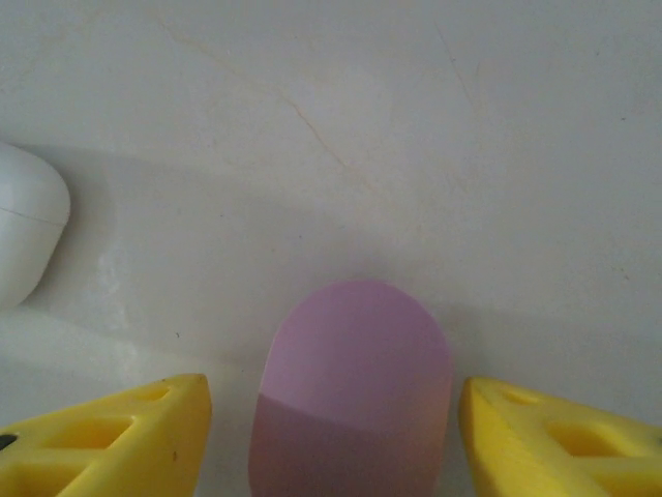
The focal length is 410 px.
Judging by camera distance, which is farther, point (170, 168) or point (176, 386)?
point (170, 168)

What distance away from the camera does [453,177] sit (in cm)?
11.4

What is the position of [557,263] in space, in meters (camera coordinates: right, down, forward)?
(0.063, 0.005, 0.111)

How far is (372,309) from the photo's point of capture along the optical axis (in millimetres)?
83

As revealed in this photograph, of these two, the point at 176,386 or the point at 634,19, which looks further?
the point at 634,19

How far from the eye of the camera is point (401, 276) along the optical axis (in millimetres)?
111

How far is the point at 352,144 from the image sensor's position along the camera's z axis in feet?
0.378

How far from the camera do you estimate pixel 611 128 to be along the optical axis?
0.115 metres

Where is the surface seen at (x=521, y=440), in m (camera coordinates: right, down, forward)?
(0.031, 0.031, 0.064)

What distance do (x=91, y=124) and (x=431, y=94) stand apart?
0.326 ft

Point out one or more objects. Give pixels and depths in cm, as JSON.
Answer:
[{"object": "white case", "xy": [26, 233], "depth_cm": 10.0}, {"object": "pink charging case", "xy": [352, 405], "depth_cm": 7.2}]

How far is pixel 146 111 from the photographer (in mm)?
117

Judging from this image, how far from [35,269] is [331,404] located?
86 mm

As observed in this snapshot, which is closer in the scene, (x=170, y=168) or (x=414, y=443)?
(x=414, y=443)

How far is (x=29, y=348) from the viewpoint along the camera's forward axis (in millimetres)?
111

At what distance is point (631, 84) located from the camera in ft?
0.380

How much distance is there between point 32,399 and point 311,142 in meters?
0.104

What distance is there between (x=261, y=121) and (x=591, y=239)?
9.8 centimetres
